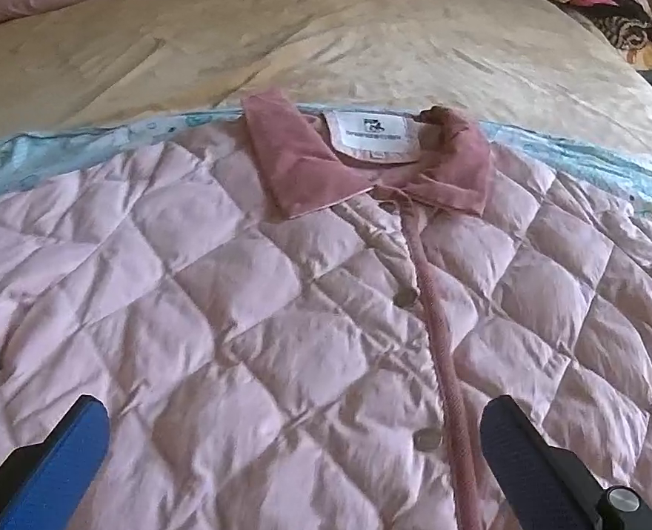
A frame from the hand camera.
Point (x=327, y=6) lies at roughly 85.3 centimetres from the camera.
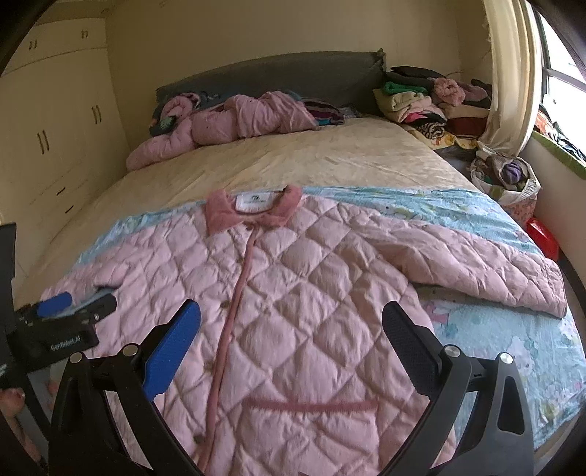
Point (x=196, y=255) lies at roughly 40.5 centimetres from the camera.
